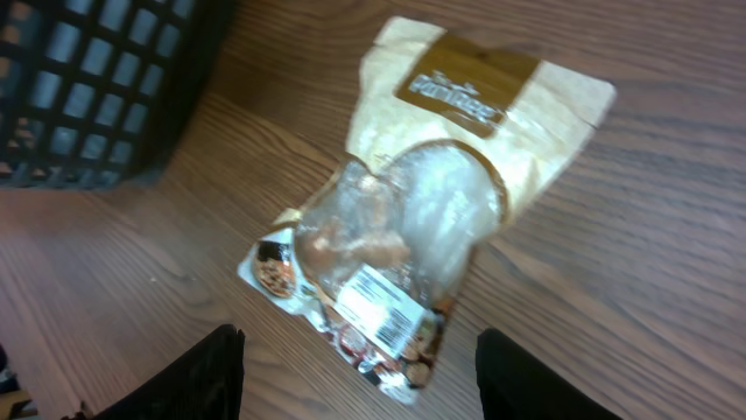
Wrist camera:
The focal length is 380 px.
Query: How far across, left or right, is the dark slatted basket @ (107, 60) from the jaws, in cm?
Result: Left: 20.4 cm.
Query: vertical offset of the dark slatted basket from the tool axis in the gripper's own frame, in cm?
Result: Up: 5.5 cm.
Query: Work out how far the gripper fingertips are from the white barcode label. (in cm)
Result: 13.9 cm.
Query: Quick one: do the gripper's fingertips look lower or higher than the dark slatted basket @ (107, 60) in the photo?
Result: Lower.
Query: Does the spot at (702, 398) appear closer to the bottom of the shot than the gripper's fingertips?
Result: Yes.
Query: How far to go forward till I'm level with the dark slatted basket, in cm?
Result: 23.8 cm.
